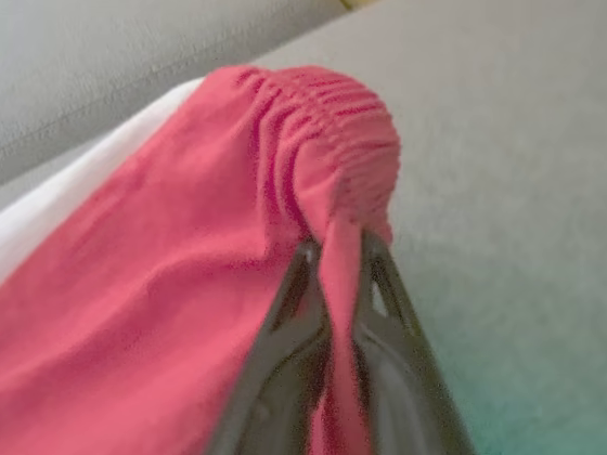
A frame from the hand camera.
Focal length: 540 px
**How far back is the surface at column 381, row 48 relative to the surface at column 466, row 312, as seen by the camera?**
5.2 inches.

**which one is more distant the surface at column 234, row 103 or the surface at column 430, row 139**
The surface at column 430, row 139.

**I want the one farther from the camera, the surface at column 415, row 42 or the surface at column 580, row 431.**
The surface at column 415, row 42.

